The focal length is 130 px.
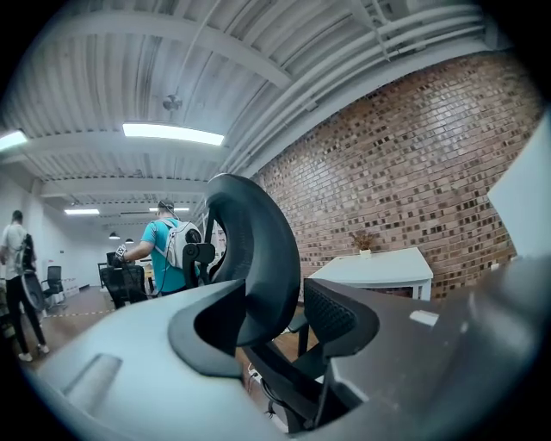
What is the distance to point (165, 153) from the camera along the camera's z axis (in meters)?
1.86

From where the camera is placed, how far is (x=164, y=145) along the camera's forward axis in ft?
5.32

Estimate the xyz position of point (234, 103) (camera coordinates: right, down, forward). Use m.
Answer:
(-0.579, -1.572, 1.400)

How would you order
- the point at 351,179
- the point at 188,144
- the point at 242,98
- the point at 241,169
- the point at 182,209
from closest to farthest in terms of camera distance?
the point at 351,179, the point at 242,98, the point at 188,144, the point at 241,169, the point at 182,209

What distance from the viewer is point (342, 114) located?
1.15 metres

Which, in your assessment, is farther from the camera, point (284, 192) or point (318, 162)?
point (284, 192)

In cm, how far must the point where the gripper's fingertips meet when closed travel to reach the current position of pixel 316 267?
158.2

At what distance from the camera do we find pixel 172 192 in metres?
2.76

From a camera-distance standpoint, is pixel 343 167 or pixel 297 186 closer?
pixel 343 167

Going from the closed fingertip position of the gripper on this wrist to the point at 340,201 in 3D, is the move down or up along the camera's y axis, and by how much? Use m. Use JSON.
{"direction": "up", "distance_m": 0.220}

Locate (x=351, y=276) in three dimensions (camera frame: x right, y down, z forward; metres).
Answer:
(0.498, 0.388, 0.752)

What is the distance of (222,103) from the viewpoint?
1350 mm

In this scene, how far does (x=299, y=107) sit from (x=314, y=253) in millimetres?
1824

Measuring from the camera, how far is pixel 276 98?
4.733ft

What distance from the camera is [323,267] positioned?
1.07 meters

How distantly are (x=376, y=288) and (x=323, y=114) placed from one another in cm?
183.3

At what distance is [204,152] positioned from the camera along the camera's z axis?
6.726 ft

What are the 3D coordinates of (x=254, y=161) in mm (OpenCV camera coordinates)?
(-431, -1090, 2375)

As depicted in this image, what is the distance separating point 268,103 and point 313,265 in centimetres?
231.4

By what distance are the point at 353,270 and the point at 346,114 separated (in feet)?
5.16

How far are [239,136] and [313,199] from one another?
1743mm

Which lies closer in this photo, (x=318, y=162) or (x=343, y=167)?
(x=343, y=167)

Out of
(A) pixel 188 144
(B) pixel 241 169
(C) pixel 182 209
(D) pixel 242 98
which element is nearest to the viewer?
(D) pixel 242 98

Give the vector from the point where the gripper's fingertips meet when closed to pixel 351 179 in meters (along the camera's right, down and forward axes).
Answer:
(0.749, -0.440, 1.071)

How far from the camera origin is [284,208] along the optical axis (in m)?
1.86

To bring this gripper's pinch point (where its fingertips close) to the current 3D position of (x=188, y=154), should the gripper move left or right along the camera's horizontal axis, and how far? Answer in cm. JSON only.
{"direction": "left", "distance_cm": 163.9}

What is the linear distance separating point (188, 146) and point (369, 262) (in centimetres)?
293.7
